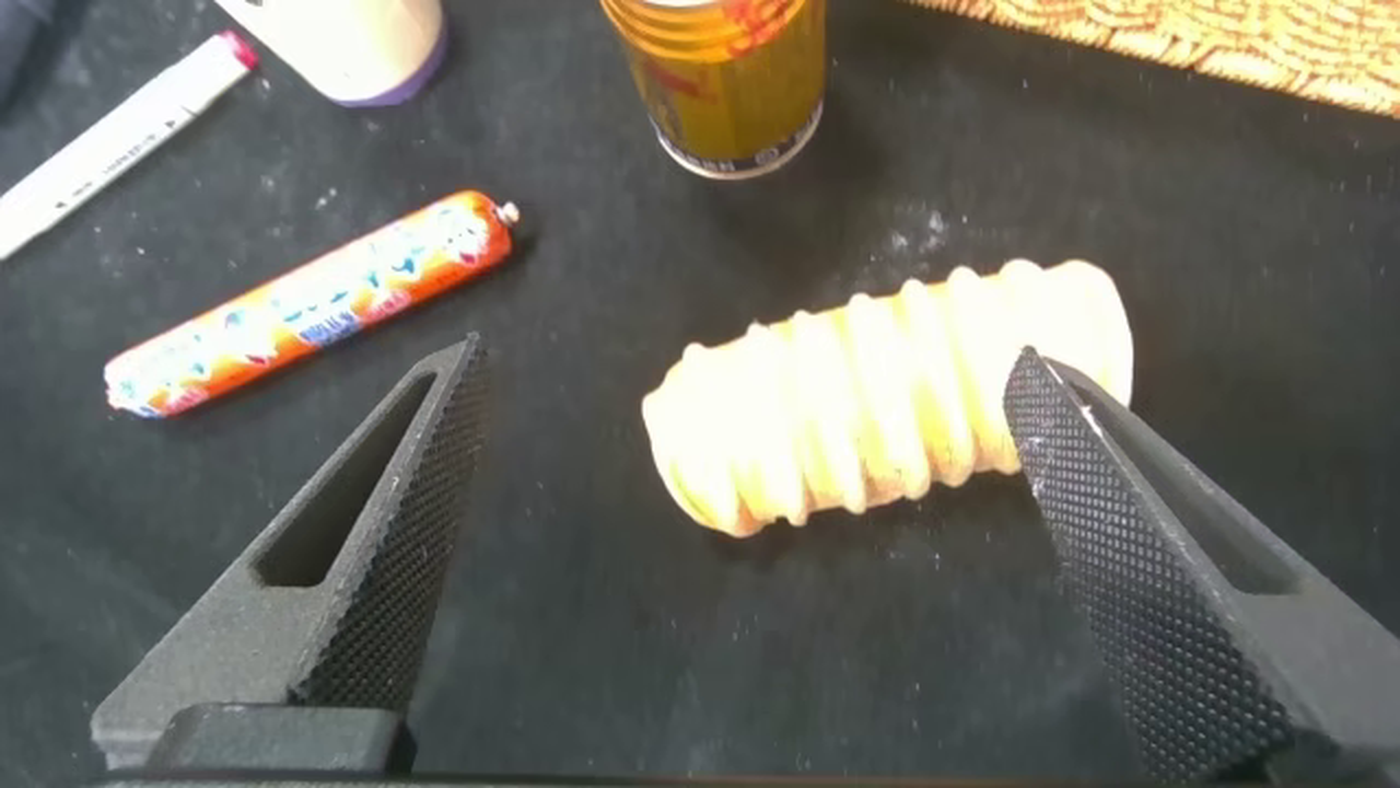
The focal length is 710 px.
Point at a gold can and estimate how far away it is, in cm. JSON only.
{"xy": [727, 55], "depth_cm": 19.2}
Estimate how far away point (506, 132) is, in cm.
27.9
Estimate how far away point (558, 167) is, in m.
0.272
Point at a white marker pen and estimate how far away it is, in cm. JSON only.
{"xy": [191, 84], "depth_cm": 30.2}
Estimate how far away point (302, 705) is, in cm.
6.8
